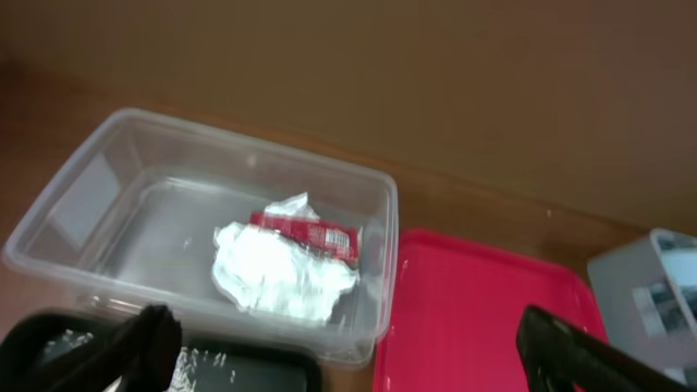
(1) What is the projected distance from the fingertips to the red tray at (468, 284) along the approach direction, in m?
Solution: 0.293 m.
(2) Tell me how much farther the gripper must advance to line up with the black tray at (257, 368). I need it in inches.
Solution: 6.6 in.
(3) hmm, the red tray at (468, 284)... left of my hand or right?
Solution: Right.
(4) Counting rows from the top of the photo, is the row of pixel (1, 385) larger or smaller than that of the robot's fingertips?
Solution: Larger.
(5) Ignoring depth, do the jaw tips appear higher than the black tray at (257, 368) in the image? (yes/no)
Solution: Yes.
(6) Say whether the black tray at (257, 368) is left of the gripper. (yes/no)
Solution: Yes.
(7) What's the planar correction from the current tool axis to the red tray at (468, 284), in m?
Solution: Right: 0.156 m; down: 0.233 m.
